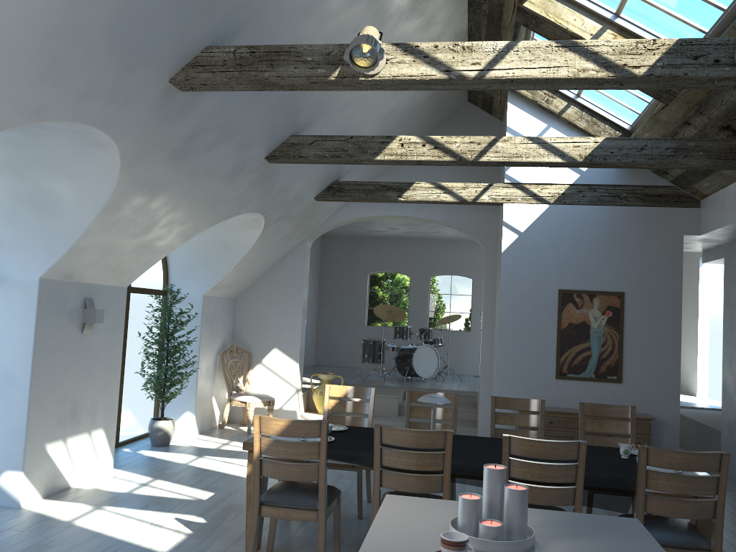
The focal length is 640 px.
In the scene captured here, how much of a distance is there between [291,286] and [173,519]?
4724 mm

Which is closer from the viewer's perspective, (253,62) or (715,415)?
(253,62)

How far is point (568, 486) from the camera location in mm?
3966

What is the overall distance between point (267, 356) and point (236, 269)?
1609 mm

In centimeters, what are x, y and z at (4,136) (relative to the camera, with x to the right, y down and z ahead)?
(-248, -95, 434)

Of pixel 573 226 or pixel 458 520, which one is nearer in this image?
pixel 458 520

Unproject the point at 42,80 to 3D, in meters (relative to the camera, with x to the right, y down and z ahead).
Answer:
(-1.75, -1.05, 3.43)

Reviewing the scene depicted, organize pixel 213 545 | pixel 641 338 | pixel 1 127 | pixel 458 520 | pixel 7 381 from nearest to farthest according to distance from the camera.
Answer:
pixel 458 520 → pixel 1 127 → pixel 213 545 → pixel 7 381 → pixel 641 338

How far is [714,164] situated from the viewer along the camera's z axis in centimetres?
547

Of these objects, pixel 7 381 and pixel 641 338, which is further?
pixel 641 338

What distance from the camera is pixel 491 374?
28.8ft

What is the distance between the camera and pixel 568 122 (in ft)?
24.8

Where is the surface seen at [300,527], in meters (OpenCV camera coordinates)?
(-0.52, 1.93, 4.90)

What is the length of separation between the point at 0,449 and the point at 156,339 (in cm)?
266

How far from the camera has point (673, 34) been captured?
529 cm

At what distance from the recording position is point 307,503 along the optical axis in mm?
3929

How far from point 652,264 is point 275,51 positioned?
17.2ft

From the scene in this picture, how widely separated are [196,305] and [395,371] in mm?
5492

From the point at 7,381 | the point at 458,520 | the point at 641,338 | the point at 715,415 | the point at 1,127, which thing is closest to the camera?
the point at 458,520

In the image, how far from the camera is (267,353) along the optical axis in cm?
929

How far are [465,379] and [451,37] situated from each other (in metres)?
7.64

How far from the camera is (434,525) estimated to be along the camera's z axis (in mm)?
2367

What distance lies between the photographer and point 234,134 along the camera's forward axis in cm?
532
